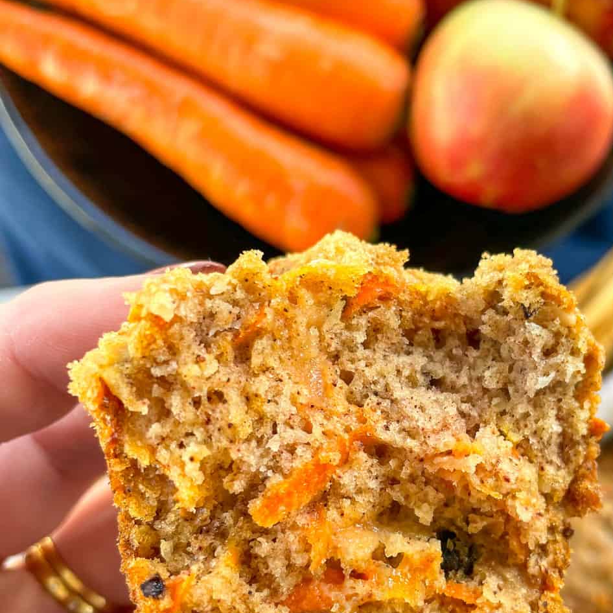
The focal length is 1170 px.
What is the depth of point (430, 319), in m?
0.141
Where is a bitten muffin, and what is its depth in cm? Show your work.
Position in the image: (350, 452)
Edges: (107, 456), (597, 448)
Size in the image = sqrt((597 - 107)^2 + (456 - 448)^2) = 490 px
True size: about 5.6 cm
Depth = focal length * true size / size in the image = 1170 * 5.6 / 490 = 13.4 cm
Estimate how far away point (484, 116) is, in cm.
19.8
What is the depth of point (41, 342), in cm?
16.6
